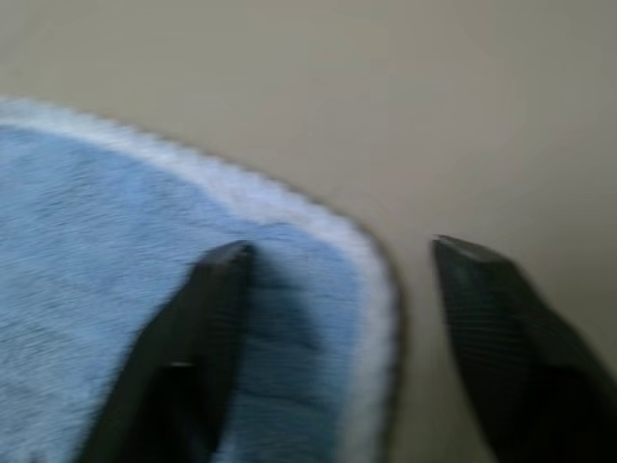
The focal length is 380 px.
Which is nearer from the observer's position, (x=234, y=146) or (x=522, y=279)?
(x=522, y=279)

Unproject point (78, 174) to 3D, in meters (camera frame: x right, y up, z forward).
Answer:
(-0.070, 0.018, 0.116)

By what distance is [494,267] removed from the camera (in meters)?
0.07

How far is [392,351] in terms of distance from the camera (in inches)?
3.53

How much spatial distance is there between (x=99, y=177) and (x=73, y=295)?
37mm

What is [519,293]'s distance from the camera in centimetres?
6.9

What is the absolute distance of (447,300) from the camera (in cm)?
8.5

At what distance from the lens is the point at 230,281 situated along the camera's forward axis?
3.10 inches

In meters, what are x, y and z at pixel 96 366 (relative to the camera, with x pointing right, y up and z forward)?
(-0.051, -0.033, 0.093)

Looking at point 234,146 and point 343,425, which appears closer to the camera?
point 343,425

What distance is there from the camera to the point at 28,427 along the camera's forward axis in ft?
0.29

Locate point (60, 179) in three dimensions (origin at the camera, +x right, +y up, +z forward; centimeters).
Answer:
(-7.5, 1.6, 11.6)

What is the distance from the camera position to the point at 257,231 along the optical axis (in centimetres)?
10.6

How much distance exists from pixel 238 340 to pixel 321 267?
29 millimetres

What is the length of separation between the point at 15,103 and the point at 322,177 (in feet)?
0.36

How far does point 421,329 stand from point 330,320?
0.87 inches

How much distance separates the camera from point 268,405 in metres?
0.09

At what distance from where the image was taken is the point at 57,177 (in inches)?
4.58

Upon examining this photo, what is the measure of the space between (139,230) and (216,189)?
0.03m
